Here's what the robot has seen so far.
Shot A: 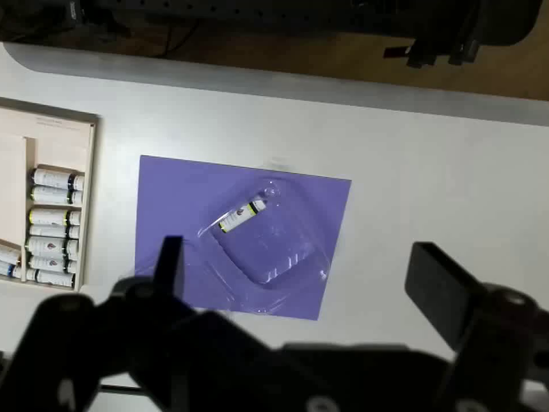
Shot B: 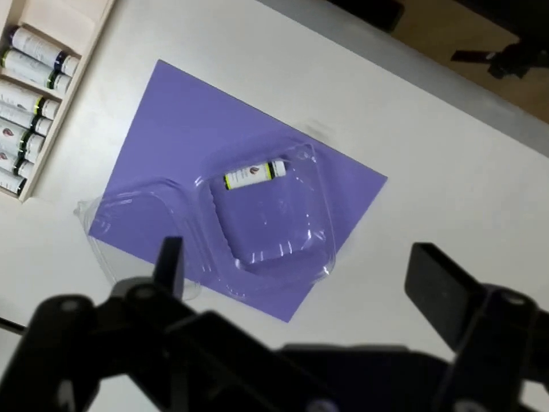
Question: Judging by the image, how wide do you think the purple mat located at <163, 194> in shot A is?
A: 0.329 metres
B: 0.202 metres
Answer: A: 0.329 metres

